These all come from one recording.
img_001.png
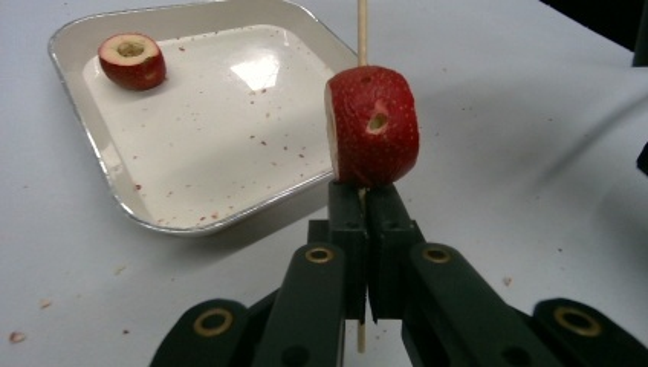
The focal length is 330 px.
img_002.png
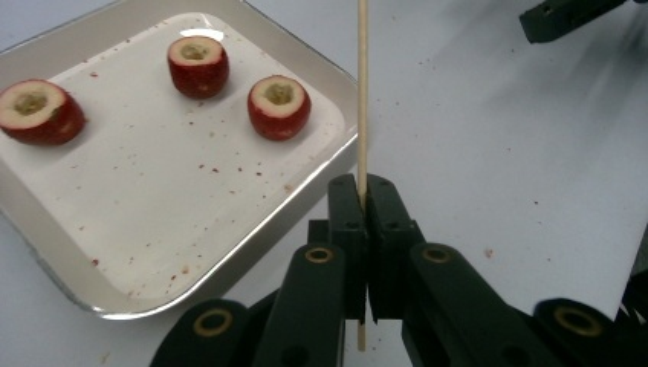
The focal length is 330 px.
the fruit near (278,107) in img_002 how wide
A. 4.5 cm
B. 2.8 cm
B
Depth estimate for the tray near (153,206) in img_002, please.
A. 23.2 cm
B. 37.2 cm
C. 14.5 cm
C
